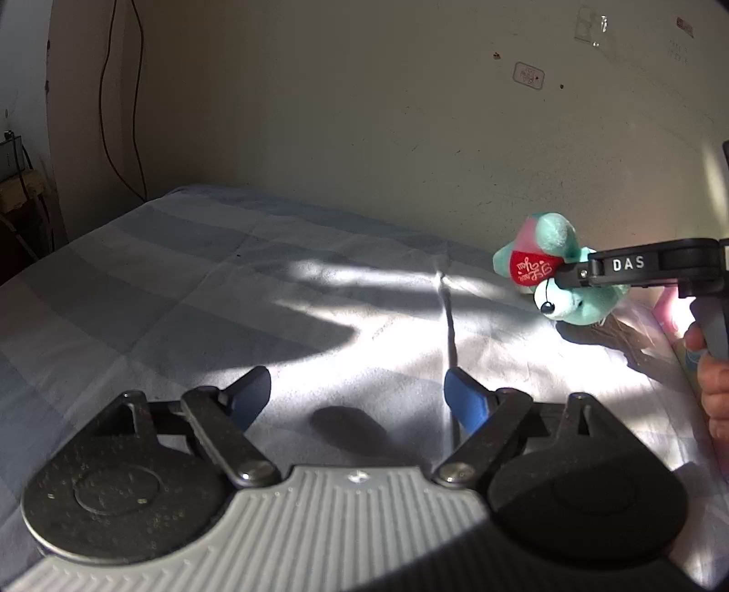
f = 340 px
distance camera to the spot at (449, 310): 10.5 inches.
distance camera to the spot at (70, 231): 15.1 inches.
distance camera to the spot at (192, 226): 12.8 inches.
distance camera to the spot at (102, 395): 5.9 inches.
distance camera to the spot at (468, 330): 9.8 inches.
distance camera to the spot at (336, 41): 11.9 inches.
